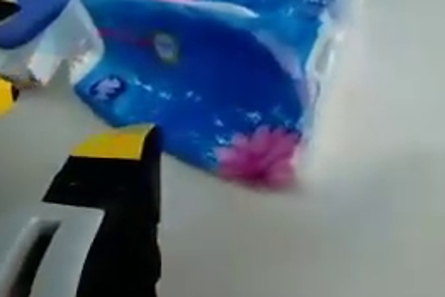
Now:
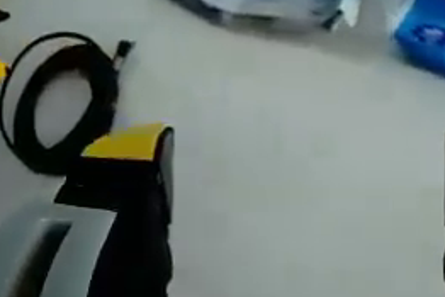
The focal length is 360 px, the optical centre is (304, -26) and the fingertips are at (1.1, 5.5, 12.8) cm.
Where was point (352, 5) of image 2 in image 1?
[44, 62]
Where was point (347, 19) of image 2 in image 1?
[39, 76]
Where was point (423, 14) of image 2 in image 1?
[111, 63]
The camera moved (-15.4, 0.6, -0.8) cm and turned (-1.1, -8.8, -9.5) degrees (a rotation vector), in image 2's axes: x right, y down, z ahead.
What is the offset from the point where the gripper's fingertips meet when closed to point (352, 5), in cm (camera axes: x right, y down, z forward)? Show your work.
Match in image 1: (44, 62)
Lens distortion: too large to triangulate
Estimated depth ≈ 19.3 cm
Right of the camera = (x - centre x) · depth / focal length = (352 - 304) · 19.3 / 360 = 2.6 cm
Down from the camera = (y - centre y) · depth / focal length = (5 - (-26)) · 19.3 / 360 = 1.7 cm
From the fingertips = (right, down, depth) - fingertips = (2.6, 1.7, 19.3) - (1.1, 5.5, 12.8) = (1.5, -3.8, 6.5) cm
Between the fingers? no
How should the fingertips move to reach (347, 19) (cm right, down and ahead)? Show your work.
Match in image 1: (39, 76)
Lens distortion: too large to triangulate
Estimated depth ≈ 18.7 cm
Right of the camera = (x - centre x) · depth / focal length = (347 - 304) · 18.7 / 360 = 2.2 cm
Down from the camera = (y - centre y) · depth / focal length = (19 - (-26)) · 18.7 / 360 = 2.3 cm
From the fingertips = (right, down, depth) - fingertips = (2.2, 2.3, 18.7) - (1.1, 5.5, 12.8) = (1.1, -3.2, 5.9) cm
Between the fingers? no
